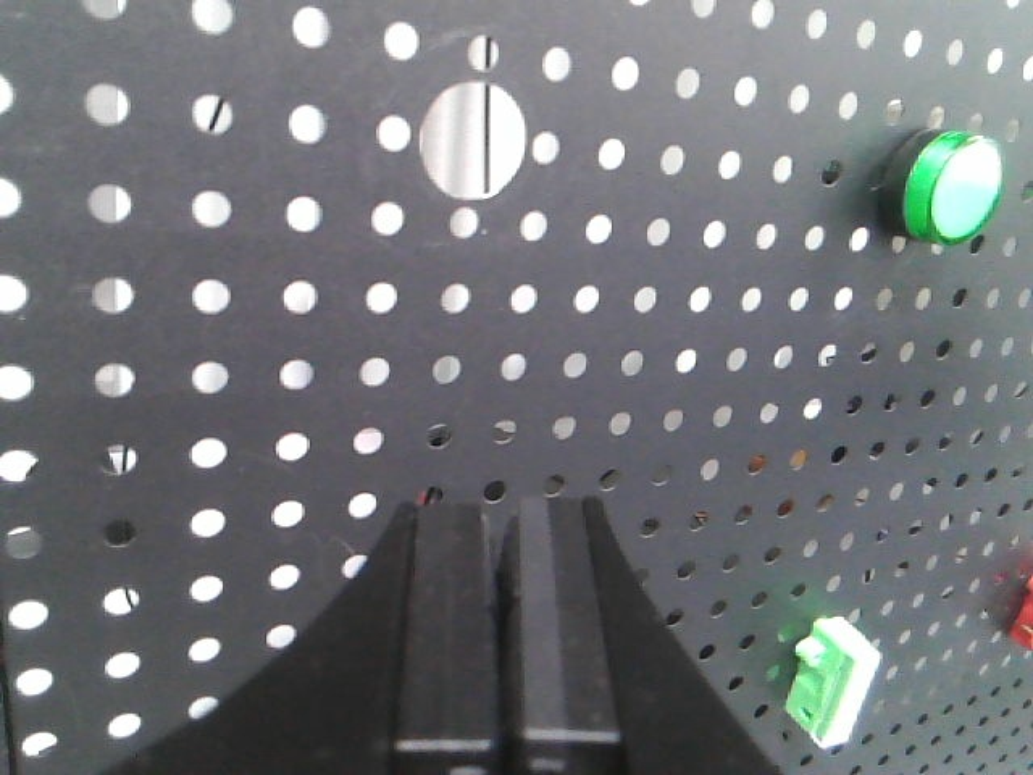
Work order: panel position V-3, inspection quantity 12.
> Compute the depth of the object seen at (832,682) in camera coordinates.
Approx. 246mm.
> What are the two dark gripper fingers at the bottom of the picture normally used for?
They are used to grasp and hold objects.
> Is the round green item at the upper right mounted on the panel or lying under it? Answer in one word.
On
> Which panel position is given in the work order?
Position V-3
> What would a ruler say the object seen at (832,682) is, lengthwise?
Approx. 39mm.
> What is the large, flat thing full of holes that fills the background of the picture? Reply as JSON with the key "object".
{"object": "perforated panel"}
